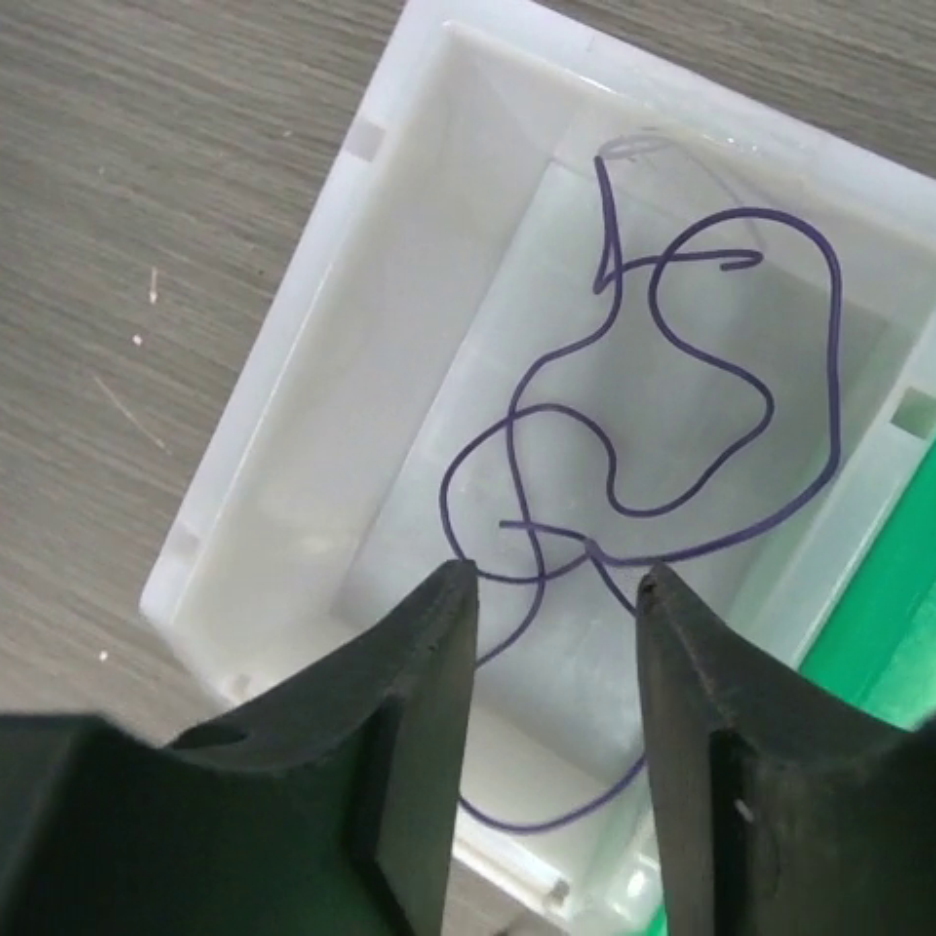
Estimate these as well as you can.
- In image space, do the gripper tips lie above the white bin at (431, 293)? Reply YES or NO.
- NO.
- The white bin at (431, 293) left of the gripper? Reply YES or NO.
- YES
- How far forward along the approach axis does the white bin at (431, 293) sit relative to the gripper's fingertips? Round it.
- Approximately 8 centimetres.
